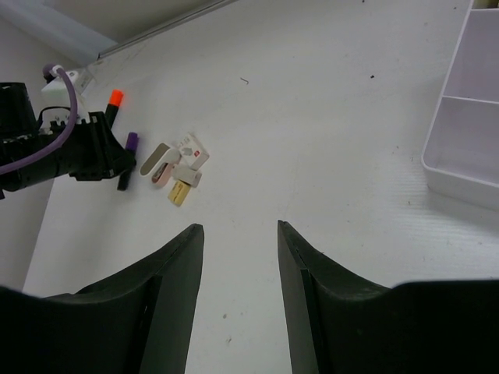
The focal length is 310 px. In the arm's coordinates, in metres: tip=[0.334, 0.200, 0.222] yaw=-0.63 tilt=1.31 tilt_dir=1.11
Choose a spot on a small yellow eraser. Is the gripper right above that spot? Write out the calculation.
Small yellow eraser: at (179, 192)
Going straight down, the gripper lands at: (354, 271)
Gap right in the picture ≈ -0.227 m
Gap up in the picture ≈ 0.128 m
Picture right, in the arm's axes = (cos(yaw), sin(yaw)) = (cos(-0.63), sin(-0.63)) = (0.808, -0.589)
Picture up, in the arm's axes = (-sin(yaw), cos(yaw)) = (0.589, 0.808)
Move = gap right × picture right + gap up × picture up = -0.227 × (0.808, -0.589) + 0.128 × (0.589, 0.808) = (-0.108, 0.237) m
Target = tip + move = (0.334, 0.200) + (-0.108, 0.237) = (0.226, 0.437) m
Length of the move = √((-0.108)² + 0.237²) = 0.260 m
Lined up (within 0.02 m)? 0.260 ≥ 0.02, so no
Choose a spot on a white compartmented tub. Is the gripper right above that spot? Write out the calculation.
White compartmented tub: at (460, 159)
Going straight down, the gripper lands at: (354, 271)
Gap right in the picture ≈ 0.111 m
Gap up in the picture ≈ 0.089 m
Picture right, in the arm's axes = (cos(yaw), sin(yaw)) = (cos(-0.63), sin(-0.63)) = (0.808, -0.589)
Picture up, in the arm's axes = (-sin(yaw), cos(yaw)) = (0.589, 0.808)
Move = gap right × picture right + gap up × picture up = 0.111 × (0.808, -0.589) + 0.089 × (0.589, 0.808) = (0.142, 0.007) m
Target = tip + move = (0.334, 0.200) + (0.142, 0.007) = (0.476, 0.207) m
Length of the move = √(0.142² + 0.007²) = 0.142 m
Lined up (within 0.02 m)? 0.142 ≥ 0.02, so no
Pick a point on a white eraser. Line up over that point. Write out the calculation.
White eraser: at (192, 152)
Going straight down, the gripper lands at: (354, 271)
Gap right in the picture ≈ -0.201 m
Gap up in the picture ≈ 0.184 m
Picture right, in the arm's axes = (cos(yaw), sin(yaw)) = (cos(-0.63), sin(-0.63)) = (0.808, -0.589)
Picture up, in the arm's axes = (-sin(yaw), cos(yaw)) = (0.589, 0.808)
Move = gap right × picture right + gap up × picture up = -0.201 × (0.808, -0.589) + 0.184 × (0.589, 0.808) = (-0.054, 0.267) m
Target = tip + move = (0.334, 0.200) + (-0.054, 0.267) = (0.280, 0.467) m
Length of the move = √((-0.054)² + 0.267²) = 0.272 m
Lined up before the move (within 0.02 m)? 0.272 ≥ 0.02, so no
